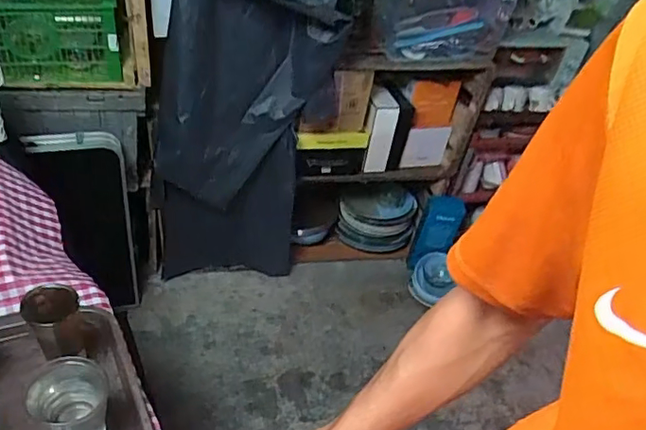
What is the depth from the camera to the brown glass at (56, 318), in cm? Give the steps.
Edge pixels: (52, 285), (52, 360)
True size across the line of sight ≈ 9.9 cm
Size in the image = 360 − 285 = 75 px
Focal length ≈ 560 px
Distance = focal length × true size / size in the image = 560 × 9.9 / 75 = 73.9 cm
